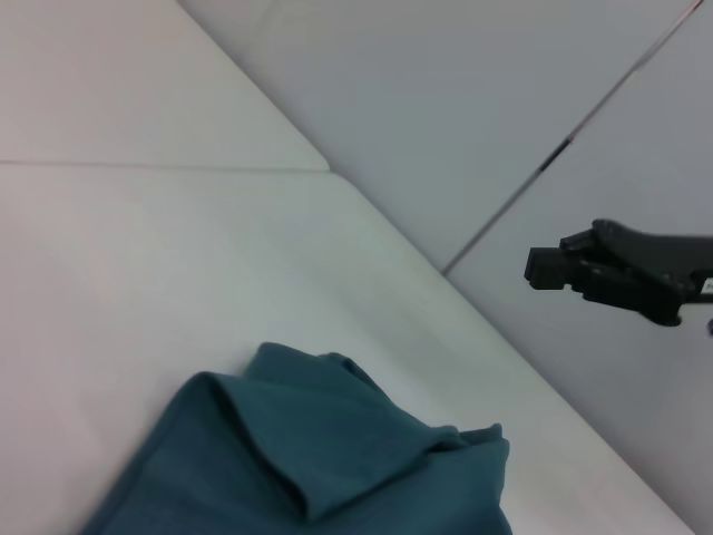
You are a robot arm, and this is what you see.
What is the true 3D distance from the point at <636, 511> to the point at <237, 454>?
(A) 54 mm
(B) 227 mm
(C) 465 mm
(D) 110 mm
(C) 465 mm
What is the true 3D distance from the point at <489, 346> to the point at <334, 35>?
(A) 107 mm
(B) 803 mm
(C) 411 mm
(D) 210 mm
(C) 411 mm
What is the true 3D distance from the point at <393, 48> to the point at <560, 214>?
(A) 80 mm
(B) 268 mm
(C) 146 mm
(B) 268 mm
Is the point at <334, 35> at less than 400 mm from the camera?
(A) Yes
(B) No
(B) No
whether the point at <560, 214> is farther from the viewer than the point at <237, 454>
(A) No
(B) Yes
(B) Yes
